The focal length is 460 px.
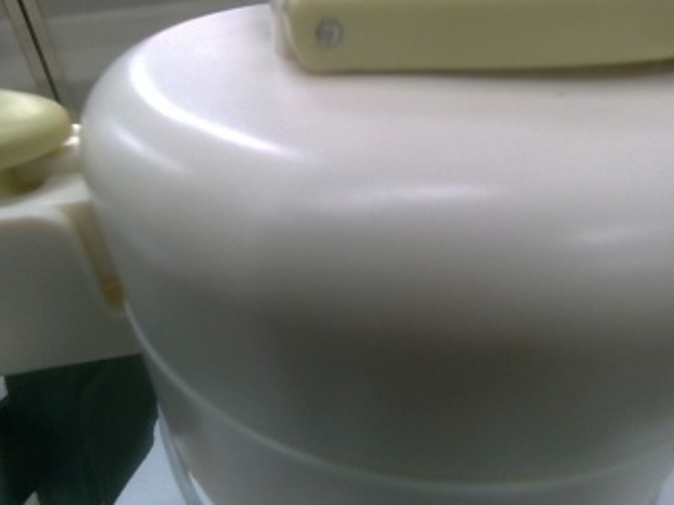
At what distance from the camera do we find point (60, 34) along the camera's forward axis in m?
1.097

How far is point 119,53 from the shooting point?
1191 mm

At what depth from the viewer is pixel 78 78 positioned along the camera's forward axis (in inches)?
45.80

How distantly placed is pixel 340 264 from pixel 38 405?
45 millimetres

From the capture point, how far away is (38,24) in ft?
3.465

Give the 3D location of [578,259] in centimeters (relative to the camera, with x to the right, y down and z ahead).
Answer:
(2.4, 0.1, 4.5)

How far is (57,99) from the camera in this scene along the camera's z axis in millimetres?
1150

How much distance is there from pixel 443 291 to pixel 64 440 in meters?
0.053

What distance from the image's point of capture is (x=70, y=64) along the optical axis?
3.730ft

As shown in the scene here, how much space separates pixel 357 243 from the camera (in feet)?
0.148

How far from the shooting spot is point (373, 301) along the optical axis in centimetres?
4.5

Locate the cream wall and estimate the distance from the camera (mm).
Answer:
(123, 19), 1162 mm

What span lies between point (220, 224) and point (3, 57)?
1.313 meters

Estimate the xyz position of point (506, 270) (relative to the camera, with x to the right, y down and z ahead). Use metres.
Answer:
(0.017, 0.002, 0.044)
